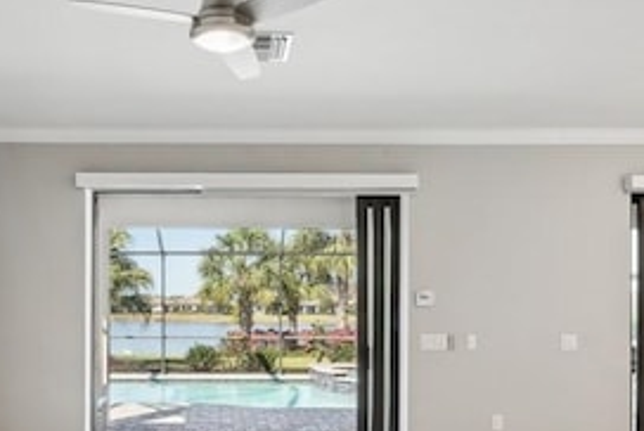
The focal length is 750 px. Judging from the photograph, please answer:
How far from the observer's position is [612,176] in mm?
6007

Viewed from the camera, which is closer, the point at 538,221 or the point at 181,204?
the point at 538,221

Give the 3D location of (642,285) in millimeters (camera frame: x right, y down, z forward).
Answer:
(2421, 559, 5983)

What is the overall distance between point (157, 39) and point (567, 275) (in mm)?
3650

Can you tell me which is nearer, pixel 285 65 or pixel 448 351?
pixel 285 65

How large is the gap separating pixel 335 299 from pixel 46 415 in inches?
327

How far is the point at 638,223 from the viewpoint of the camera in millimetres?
6058

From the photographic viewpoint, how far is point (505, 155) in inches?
235

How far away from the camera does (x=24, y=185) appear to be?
551cm

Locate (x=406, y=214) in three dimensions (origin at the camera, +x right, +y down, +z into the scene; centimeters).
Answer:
(62, 1, 585)

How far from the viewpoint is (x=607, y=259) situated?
19.4ft

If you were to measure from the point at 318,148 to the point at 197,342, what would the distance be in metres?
7.91

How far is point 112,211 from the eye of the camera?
850 cm

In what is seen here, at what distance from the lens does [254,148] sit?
18.9 ft

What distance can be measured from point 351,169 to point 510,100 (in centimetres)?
128

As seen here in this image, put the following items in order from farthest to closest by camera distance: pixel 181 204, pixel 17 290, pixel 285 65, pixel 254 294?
1. pixel 254 294
2. pixel 181 204
3. pixel 17 290
4. pixel 285 65

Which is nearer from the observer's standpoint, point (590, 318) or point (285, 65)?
point (285, 65)

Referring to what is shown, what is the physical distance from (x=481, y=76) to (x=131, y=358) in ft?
31.3

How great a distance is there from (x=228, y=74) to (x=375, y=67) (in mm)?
826

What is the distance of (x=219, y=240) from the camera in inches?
503

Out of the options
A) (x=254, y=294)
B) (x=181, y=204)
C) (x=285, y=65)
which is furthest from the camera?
(x=254, y=294)

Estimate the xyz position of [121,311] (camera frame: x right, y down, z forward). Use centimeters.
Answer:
(-344, 165, 1249)

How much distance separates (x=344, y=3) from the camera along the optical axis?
3468 millimetres
